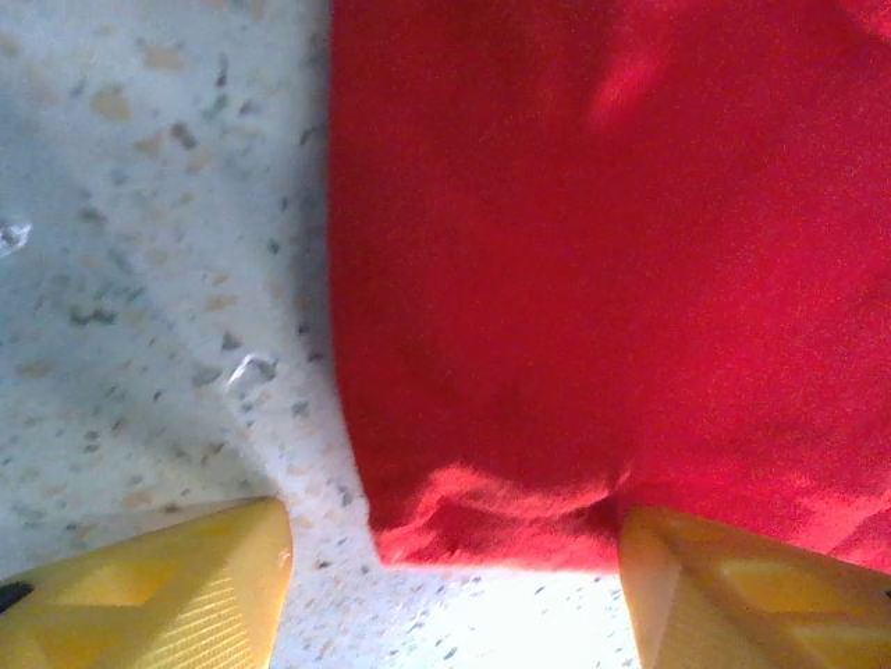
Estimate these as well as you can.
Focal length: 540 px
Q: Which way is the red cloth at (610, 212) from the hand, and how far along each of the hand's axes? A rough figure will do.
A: The fingertips will meet the red cloth after a gripper-frame move of 2 centimetres right, 5 centimetres up and 1 centimetre forward.
